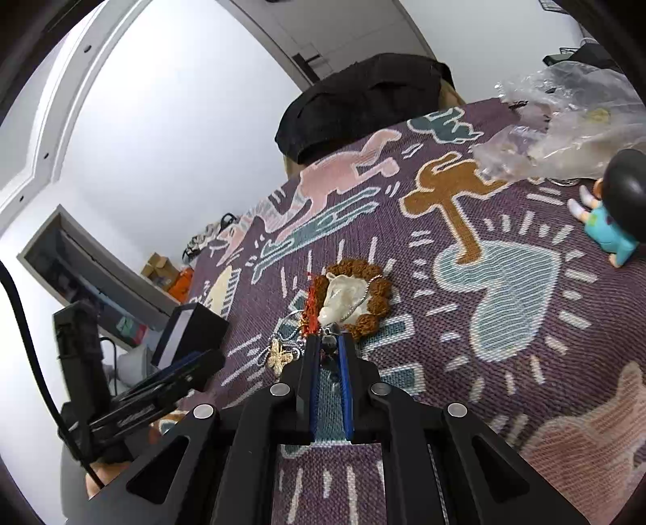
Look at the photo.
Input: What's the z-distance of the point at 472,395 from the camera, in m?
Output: About 0.128 metres
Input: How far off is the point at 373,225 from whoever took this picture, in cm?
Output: About 29.0 centimetres
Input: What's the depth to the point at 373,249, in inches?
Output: About 10.5 inches
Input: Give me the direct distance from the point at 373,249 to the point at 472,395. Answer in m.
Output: About 0.180 metres
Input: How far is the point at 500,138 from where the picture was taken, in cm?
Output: About 20.2 centimetres
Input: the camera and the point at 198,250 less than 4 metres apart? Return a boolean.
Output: True
